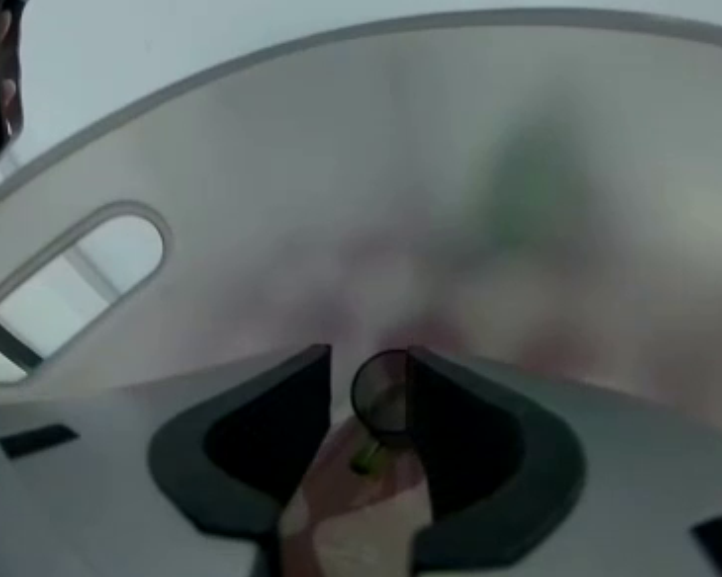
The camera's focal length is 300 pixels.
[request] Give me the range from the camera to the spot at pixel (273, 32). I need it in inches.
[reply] 13.1 inches
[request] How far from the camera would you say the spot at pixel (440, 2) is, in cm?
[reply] 34.3 centimeters
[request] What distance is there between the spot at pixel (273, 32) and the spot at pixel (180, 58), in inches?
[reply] 6.0 inches
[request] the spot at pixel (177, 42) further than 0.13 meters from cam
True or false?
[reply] true
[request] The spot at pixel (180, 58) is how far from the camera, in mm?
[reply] 321 millimeters
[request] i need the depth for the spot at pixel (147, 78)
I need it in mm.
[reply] 326 millimeters
